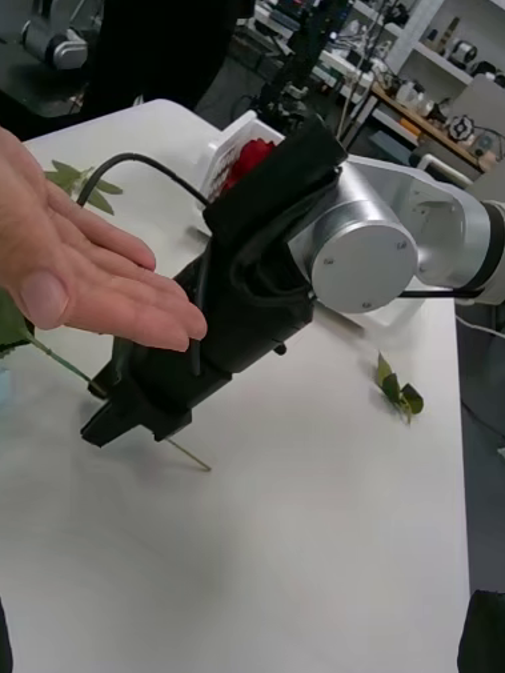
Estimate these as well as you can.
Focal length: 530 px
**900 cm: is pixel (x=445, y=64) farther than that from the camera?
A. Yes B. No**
B.

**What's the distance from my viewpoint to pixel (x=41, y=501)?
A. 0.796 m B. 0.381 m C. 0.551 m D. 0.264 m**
B.

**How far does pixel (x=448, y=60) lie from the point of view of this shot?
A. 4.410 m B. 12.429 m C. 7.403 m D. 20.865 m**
A.

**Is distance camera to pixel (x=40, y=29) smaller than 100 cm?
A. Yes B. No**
B.

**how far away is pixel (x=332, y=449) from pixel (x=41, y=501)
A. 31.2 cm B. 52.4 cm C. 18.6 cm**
A.

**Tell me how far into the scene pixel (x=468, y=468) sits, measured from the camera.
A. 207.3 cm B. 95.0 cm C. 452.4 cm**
A.

